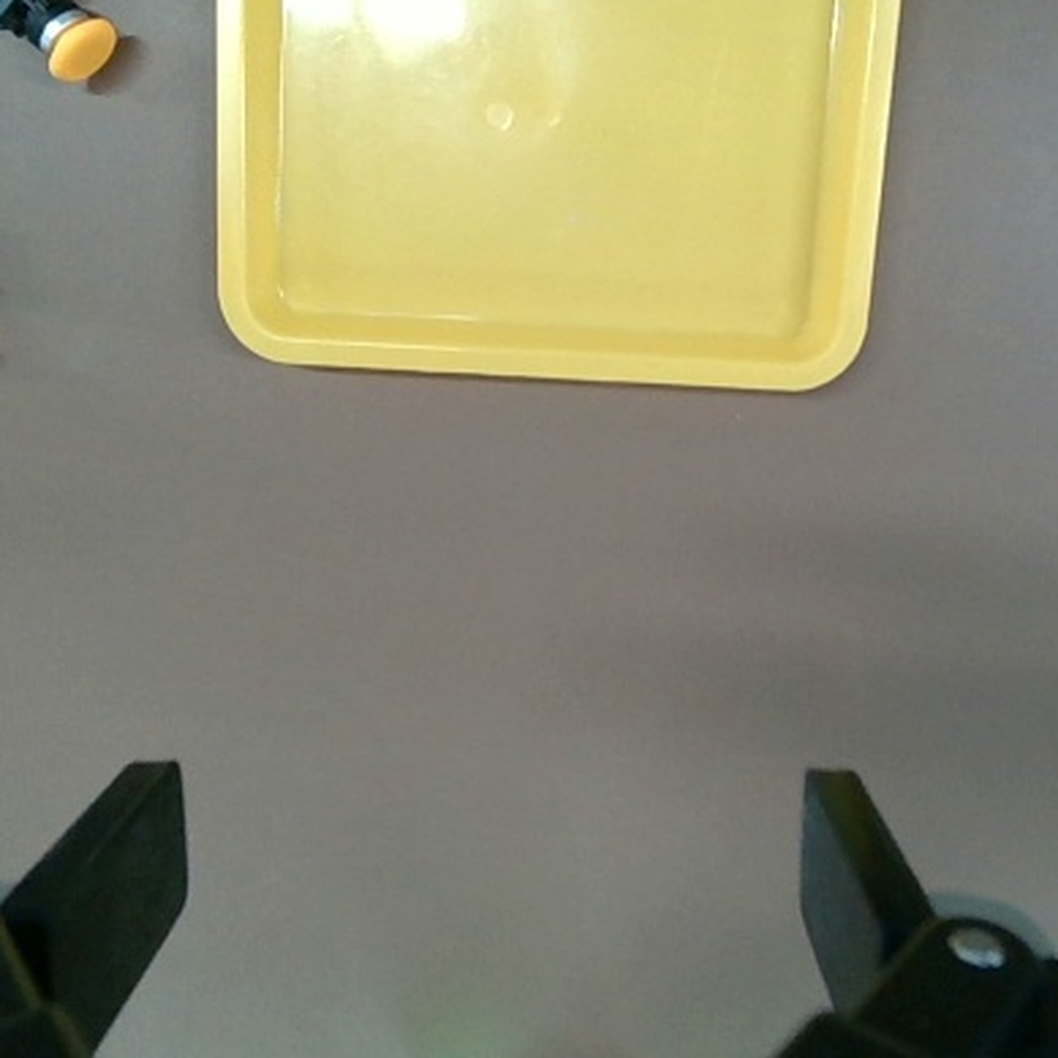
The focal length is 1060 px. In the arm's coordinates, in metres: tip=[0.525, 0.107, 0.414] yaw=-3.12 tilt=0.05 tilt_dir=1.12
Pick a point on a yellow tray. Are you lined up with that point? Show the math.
Yellow tray: pixel (556, 80)
Going straight down, the gripper lands at: (561, 399)
Offset right in the picture ≈ 0.001 m
Offset up in the picture ≈ 0.169 m
Picture right, in the arm's axes = (cos(yaw), sin(yaw)) = (cos(-3.12), sin(-3.12)) = (-1.000, -0.022)
Picture up, in the arm's axes = (-sin(yaw), cos(yaw)) = (0.022, -1.000)
Move = offset right · picture right + offset up · picture up = 0.001 · (-1.000, -0.022) + 0.169 · (0.022, -1.000) = (0.003, -0.169) m
New position = tip + move = (0.525, 0.107) + (0.003, -0.169) = (0.528, -0.062) m
Length of the move = √(0.003² + (-0.169)²) = 0.169 m
Lined up (within 0.02 m)? 0.169 ≥ 0.02, so no
